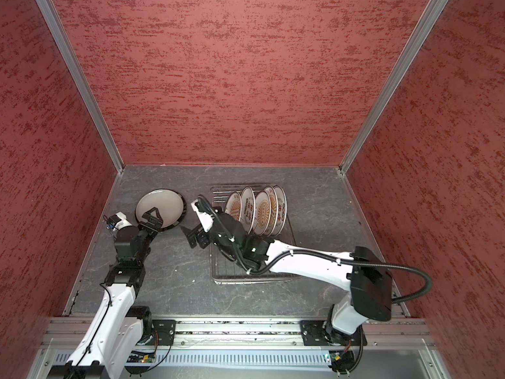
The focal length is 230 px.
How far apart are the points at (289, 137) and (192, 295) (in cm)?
82.8
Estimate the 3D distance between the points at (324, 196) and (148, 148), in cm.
91.2
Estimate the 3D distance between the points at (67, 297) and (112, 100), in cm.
79.1
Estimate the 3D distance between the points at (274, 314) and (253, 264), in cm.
35.3
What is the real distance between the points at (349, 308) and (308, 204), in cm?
62.1
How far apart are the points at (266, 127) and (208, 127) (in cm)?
27.1
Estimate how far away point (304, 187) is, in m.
1.170
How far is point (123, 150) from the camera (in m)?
1.205
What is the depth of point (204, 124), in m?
1.080
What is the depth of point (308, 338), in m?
0.741
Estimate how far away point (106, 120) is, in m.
1.074
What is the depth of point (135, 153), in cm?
123.1
